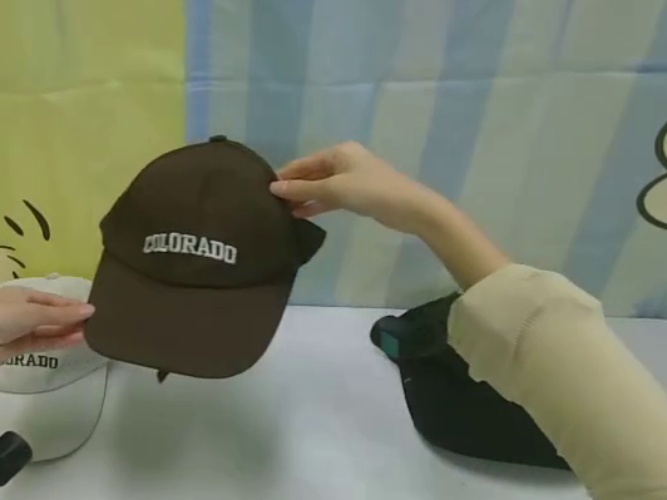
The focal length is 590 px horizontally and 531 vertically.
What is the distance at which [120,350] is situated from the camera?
0.42 metres

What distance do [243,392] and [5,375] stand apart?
0.24m

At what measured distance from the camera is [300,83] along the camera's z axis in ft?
1.88

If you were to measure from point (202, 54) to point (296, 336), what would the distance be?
36.4 cm

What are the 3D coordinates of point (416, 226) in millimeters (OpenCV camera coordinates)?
(53, -18, 433)

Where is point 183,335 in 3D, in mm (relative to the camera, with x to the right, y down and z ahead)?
(-107, 71, 424)

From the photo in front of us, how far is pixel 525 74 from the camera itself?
0.65 m

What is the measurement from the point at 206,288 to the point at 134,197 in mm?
128

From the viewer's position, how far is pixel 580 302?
37.2 centimetres

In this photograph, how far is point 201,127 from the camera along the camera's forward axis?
0.59m

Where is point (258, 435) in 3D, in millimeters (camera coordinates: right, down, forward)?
(-73, 199, 589)

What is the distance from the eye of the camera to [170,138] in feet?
1.94

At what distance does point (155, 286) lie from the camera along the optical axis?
43.6 centimetres

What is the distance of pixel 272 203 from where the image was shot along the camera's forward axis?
1.524 feet

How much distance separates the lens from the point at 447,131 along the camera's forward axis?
0.65 metres
